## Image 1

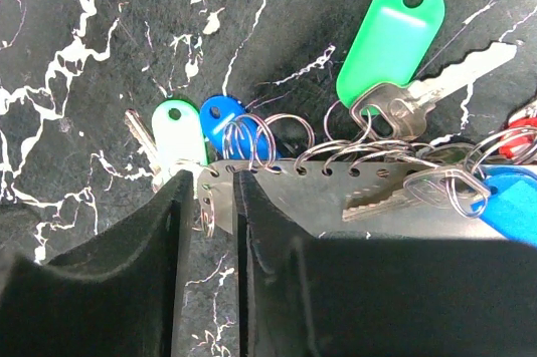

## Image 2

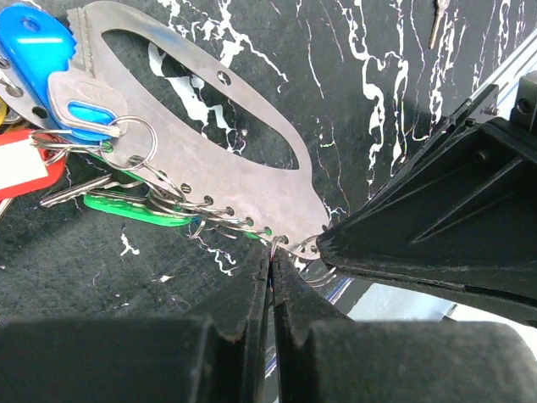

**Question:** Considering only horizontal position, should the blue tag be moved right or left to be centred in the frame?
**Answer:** Right

